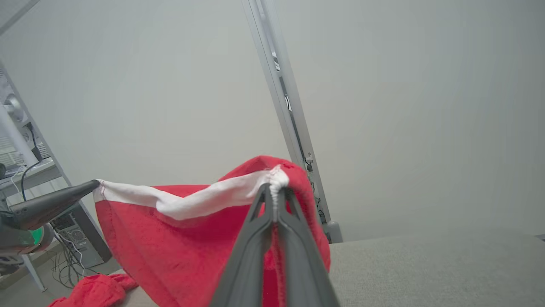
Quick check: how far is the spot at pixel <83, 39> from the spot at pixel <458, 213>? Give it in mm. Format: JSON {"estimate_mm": 1295}
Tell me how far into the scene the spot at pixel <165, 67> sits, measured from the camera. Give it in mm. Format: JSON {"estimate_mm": 647}
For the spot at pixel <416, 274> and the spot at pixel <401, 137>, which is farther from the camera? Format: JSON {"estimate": "spot at pixel <401, 137>"}
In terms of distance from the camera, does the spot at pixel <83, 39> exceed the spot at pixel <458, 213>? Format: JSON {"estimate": true}
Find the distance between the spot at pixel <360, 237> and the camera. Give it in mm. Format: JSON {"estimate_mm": 689}
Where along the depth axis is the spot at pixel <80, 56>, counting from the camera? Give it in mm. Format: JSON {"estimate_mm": 694}
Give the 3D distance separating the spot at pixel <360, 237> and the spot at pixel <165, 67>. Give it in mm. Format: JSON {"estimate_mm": 827}
